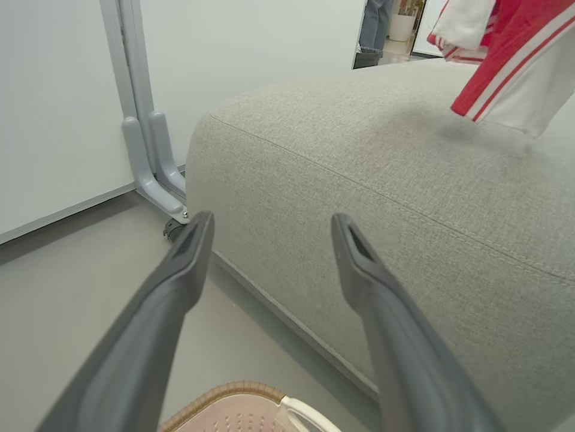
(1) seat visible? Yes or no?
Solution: Yes.
